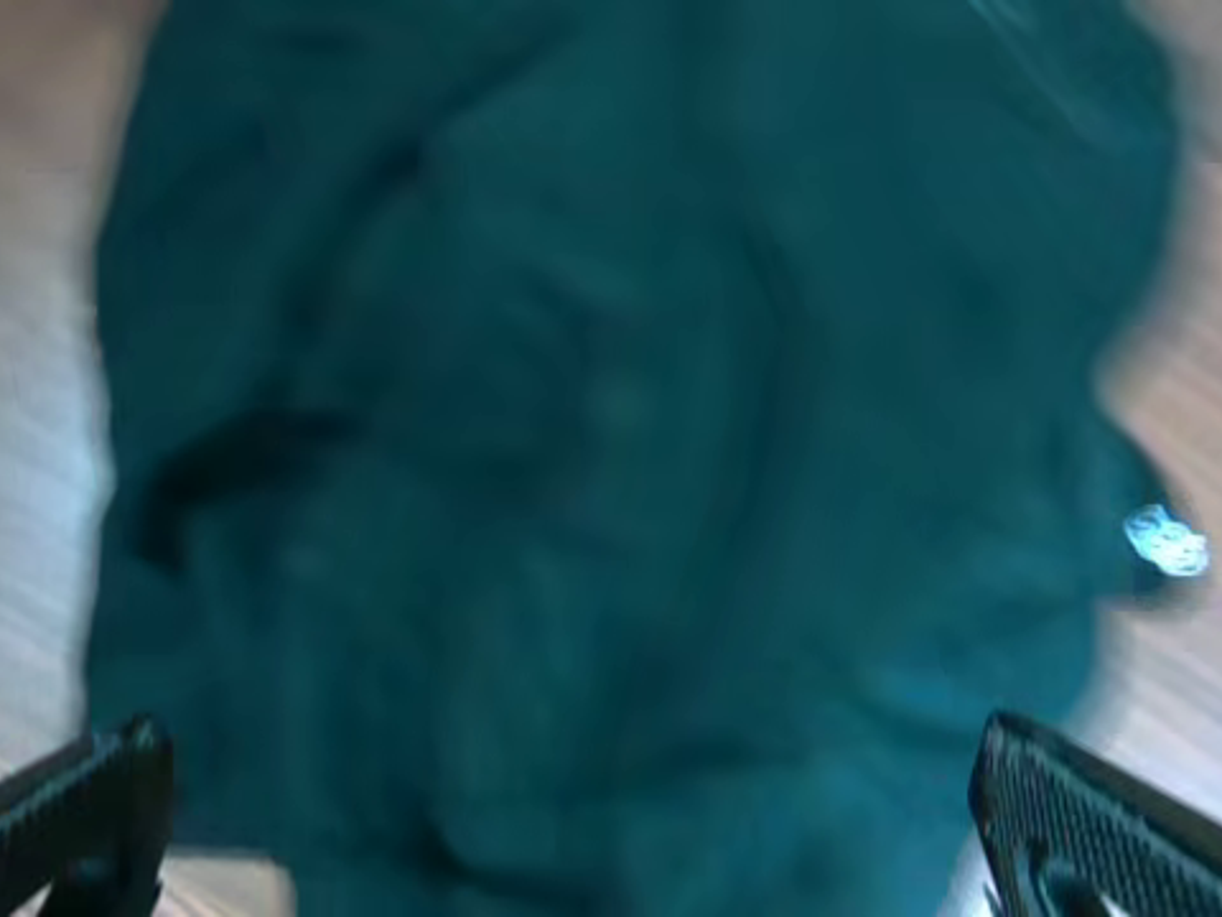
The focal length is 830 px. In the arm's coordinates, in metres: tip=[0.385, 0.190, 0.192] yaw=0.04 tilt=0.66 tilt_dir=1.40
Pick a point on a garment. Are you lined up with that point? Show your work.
Garment: at (584, 594)
Spot straight below the gripper: (489, 663)
Gap right in the picture: about 0.032 m
Gap up in the picture: about 0.022 m
Picture right, in the arm's axes = (cos(yaw), sin(yaw)) = (cos(0.04), sin(0.04)) = (0.999, 0.040)
Picture up, in the arm's axes = (-sin(yaw), cos(yaw)) = (-0.040, 0.999)
Move = gap right * picture right + gap up * picture up = 0.032 * (0.999, 0.040) + 0.022 * (-0.040, 0.999) = (0.031, 0.023) m
Goal = tip + move = (0.385, 0.190) + (0.031, 0.023) = (0.416, 0.213) m
Distance to move = sqrt(0.031^2 + 0.023^2) = 0.039 m
Lined up (within 0.02 m)? 0.039 >= 0.02, so no
